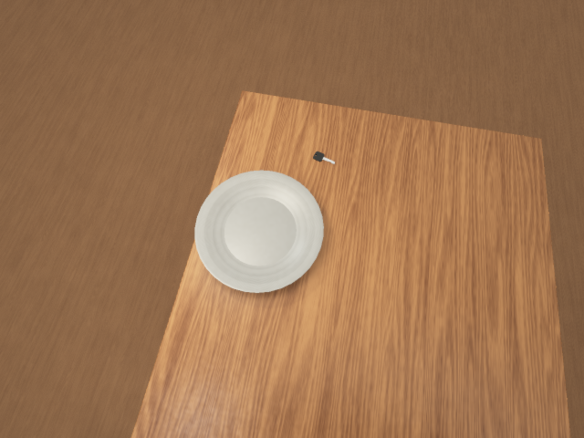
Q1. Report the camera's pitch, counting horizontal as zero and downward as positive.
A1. about 70°

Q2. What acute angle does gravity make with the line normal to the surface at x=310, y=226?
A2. about 23°

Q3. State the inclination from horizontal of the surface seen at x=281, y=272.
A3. about 22°

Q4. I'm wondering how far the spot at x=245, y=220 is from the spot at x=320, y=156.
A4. about 23.1 cm

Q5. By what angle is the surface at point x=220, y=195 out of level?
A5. about 24°

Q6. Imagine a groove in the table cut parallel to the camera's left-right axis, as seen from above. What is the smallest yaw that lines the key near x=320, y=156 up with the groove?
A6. about 27°

